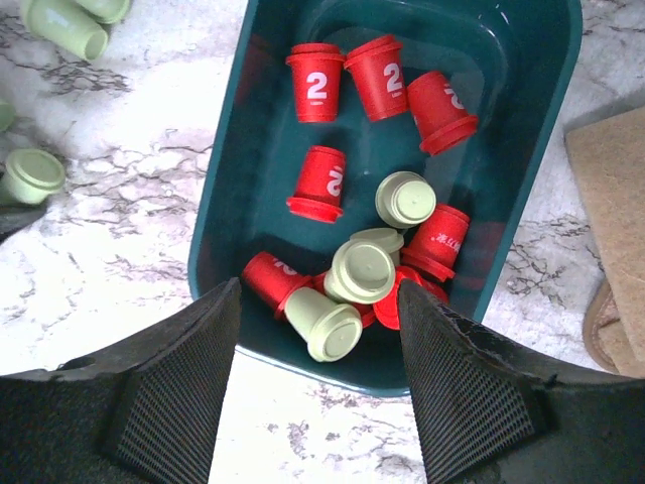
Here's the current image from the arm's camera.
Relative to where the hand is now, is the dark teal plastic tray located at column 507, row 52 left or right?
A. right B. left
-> A
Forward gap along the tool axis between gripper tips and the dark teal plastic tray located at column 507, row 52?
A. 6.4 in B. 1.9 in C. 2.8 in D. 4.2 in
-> A
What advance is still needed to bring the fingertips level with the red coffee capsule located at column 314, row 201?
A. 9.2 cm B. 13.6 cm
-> A
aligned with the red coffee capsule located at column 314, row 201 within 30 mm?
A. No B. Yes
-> A
